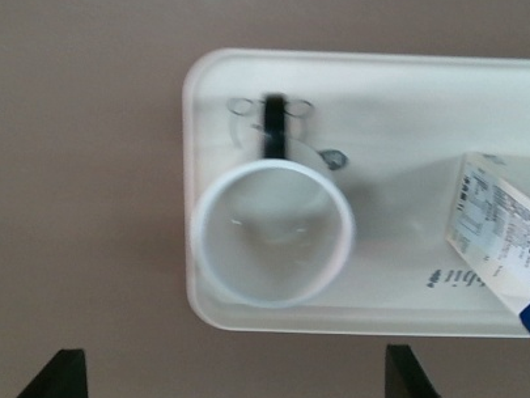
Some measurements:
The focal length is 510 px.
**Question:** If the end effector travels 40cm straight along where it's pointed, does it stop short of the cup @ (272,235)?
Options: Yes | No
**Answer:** No

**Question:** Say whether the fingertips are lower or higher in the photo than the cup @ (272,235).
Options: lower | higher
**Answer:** lower

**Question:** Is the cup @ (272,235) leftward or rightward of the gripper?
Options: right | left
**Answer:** right

